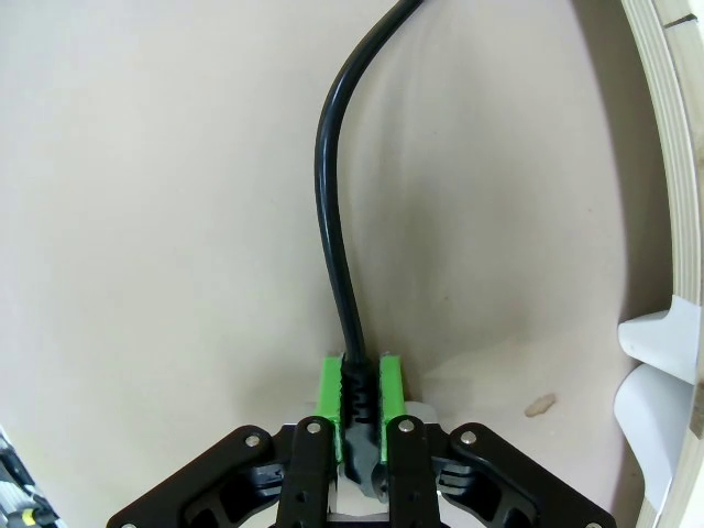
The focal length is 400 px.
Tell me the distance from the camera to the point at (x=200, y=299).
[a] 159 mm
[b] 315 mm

a

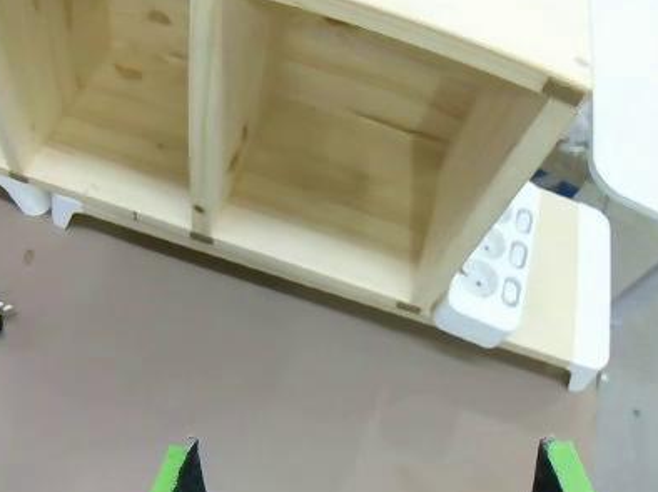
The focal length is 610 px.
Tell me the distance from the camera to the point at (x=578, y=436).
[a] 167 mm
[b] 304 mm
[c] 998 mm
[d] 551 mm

d

